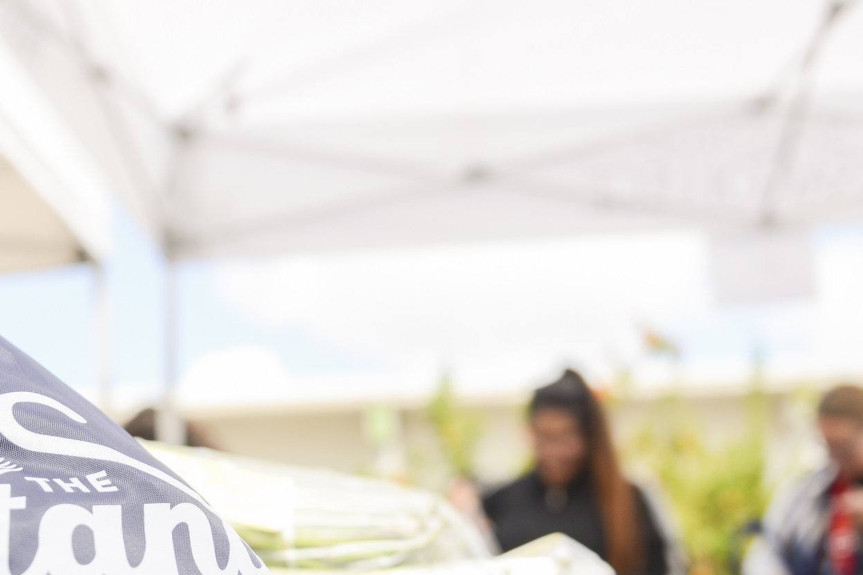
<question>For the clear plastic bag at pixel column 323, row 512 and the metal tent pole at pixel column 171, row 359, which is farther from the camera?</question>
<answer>metal tent pole</answer>
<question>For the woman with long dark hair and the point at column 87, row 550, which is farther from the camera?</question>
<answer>woman with long dark hair</answer>
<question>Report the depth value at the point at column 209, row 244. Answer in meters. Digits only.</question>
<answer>4.22</answer>
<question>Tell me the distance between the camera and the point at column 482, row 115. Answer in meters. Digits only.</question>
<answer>4.05</answer>
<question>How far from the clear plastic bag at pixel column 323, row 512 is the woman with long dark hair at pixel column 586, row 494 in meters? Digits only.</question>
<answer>1.58</answer>
